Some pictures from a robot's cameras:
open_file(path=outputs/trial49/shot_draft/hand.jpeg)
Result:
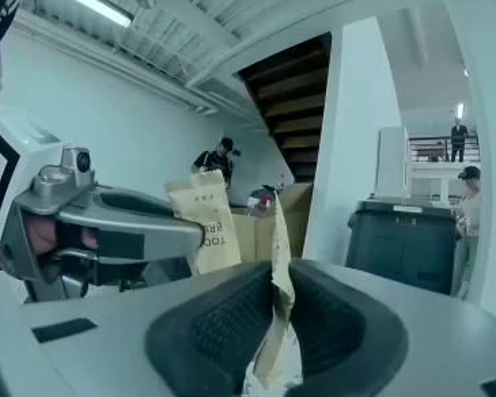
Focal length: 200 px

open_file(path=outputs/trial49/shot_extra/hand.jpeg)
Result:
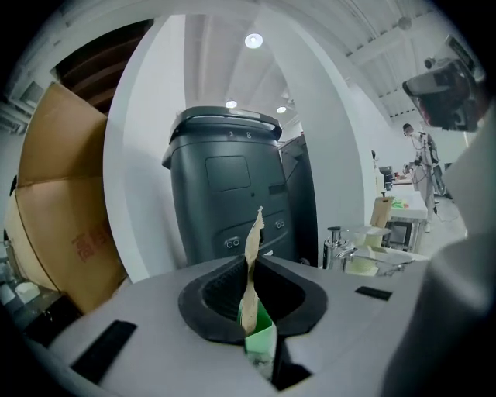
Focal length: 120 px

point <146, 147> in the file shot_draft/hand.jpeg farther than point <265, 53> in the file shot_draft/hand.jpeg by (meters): 1.55
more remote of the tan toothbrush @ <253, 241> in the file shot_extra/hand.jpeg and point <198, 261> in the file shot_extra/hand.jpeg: point <198, 261> in the file shot_extra/hand.jpeg
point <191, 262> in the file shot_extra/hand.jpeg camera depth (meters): 0.40
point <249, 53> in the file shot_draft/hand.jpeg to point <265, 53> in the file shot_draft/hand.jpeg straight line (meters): 0.18
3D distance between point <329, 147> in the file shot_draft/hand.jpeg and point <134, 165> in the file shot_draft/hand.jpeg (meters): 3.17
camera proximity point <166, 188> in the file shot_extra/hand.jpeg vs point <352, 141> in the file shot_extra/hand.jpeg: point <352, 141> in the file shot_extra/hand.jpeg
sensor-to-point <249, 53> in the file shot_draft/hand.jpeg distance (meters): 1.82
